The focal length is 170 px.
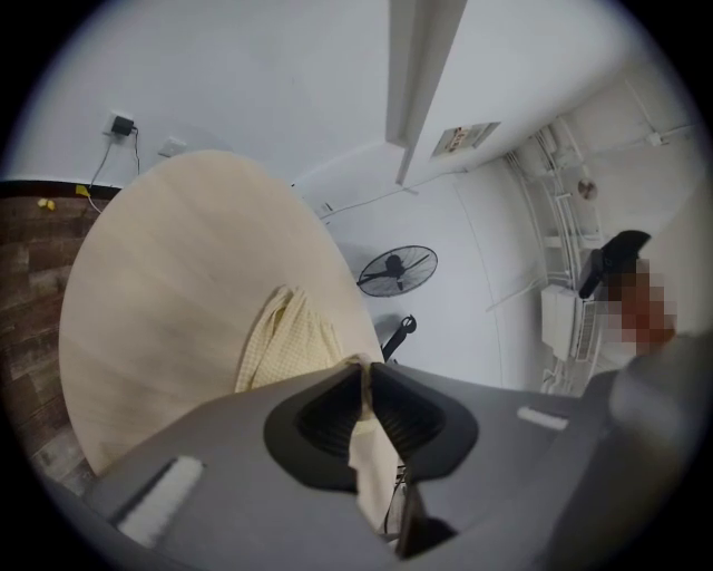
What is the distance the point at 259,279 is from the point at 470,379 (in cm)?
288.1

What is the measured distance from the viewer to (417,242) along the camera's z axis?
178.1 cm

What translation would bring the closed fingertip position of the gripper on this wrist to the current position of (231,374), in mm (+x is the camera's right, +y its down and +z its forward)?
(-128, 31, 11)

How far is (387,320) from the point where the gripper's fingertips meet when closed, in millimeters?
1908

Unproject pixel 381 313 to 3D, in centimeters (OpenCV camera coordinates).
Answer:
(24.8, 36.4, 194.4)

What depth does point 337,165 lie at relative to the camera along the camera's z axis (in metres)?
1.04

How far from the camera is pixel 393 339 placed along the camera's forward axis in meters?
1.65

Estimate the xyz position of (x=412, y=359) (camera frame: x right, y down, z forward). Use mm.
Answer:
(674, 991, 2002)

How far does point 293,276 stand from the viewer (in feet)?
1.01

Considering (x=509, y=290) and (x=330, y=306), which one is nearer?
(x=330, y=306)

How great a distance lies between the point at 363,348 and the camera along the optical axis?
0.57 meters

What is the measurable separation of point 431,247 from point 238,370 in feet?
6.39

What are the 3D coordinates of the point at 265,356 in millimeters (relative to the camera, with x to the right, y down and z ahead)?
(-108, 83, 166)

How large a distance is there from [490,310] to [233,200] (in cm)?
251.8

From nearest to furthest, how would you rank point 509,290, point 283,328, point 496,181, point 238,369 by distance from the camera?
point 238,369 < point 283,328 < point 496,181 < point 509,290

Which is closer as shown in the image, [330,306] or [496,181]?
[330,306]

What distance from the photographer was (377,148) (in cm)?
98.5

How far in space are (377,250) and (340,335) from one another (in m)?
1.51

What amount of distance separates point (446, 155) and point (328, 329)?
1.71 meters

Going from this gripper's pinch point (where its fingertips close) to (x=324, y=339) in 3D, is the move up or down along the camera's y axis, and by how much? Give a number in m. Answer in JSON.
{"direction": "down", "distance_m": 0.049}

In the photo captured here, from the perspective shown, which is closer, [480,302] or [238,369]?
[238,369]

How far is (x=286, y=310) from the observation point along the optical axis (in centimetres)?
22.3

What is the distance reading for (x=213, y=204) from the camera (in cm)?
16.4

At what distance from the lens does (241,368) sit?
0.13 meters

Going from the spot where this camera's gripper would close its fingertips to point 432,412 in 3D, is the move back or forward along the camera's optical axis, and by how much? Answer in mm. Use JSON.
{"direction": "back", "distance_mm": 54}

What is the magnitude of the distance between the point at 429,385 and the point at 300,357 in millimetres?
197

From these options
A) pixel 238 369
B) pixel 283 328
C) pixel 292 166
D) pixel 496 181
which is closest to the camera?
pixel 238 369
